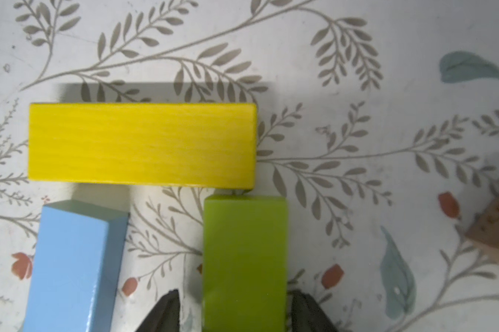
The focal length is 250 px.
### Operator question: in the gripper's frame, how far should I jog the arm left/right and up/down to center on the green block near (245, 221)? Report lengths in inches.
0.1 inches to the right, 1.3 inches up

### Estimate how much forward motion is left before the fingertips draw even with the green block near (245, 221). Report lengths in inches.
roughly 0.3 inches

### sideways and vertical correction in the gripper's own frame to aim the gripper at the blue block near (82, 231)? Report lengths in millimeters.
60 millimeters to the left, 25 millimeters up

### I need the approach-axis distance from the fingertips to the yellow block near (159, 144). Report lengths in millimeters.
roughly 23 millimeters

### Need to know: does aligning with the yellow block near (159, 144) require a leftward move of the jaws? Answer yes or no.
yes

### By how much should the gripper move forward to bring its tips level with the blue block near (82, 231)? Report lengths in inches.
roughly 0.4 inches

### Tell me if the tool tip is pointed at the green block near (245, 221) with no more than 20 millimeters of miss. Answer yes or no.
no

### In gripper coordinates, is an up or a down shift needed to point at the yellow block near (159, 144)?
up

